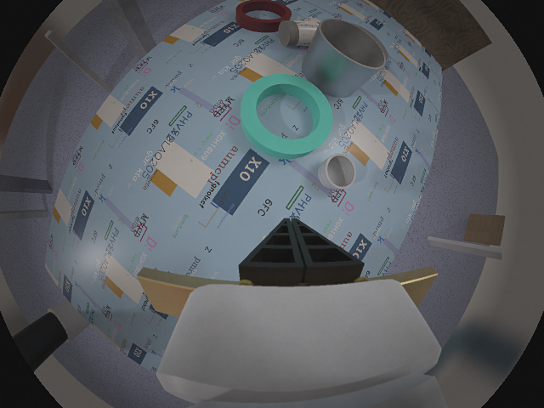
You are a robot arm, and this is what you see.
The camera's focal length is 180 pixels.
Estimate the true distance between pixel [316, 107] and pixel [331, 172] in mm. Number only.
85

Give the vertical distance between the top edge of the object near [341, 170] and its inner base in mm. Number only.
24

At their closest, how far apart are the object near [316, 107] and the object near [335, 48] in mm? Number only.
18

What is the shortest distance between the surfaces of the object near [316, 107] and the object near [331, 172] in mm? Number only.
17

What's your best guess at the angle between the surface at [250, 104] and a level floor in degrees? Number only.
0

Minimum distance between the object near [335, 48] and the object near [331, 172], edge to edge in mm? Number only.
97

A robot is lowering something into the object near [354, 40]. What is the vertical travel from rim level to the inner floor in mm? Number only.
77

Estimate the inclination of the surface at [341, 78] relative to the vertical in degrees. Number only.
1

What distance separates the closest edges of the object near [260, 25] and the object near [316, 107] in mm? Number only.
123

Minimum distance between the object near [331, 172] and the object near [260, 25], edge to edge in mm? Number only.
240

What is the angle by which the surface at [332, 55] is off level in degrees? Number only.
90

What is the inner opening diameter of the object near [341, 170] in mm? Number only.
37

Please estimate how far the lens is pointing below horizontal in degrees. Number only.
82

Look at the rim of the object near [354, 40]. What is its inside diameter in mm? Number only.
92

